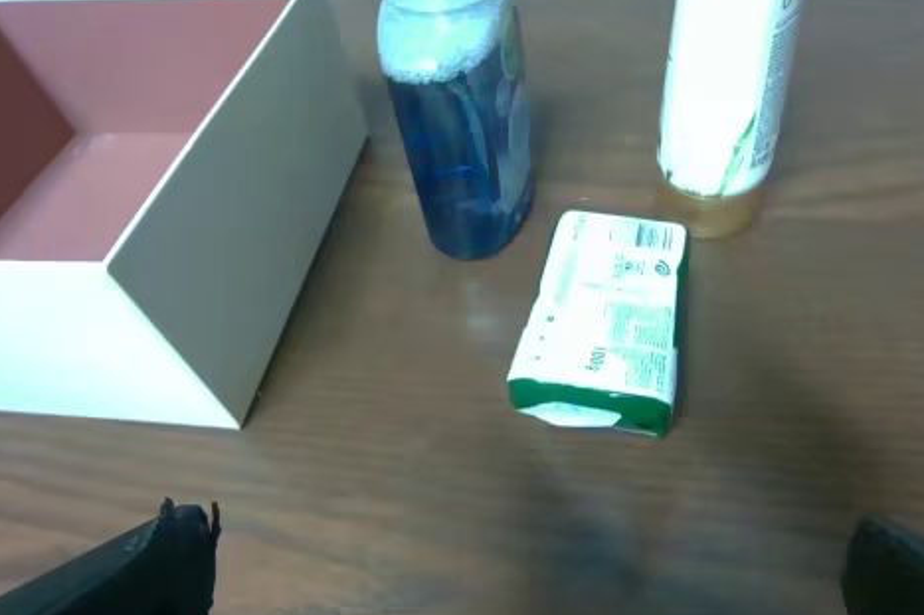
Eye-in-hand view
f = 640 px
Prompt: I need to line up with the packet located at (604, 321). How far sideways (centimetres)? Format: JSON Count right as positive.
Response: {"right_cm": 3}

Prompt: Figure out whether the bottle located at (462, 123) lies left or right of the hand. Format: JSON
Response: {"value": "left"}

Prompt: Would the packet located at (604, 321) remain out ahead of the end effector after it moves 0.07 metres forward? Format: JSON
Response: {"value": true}

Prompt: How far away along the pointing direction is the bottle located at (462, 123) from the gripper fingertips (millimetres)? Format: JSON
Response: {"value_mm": 174}

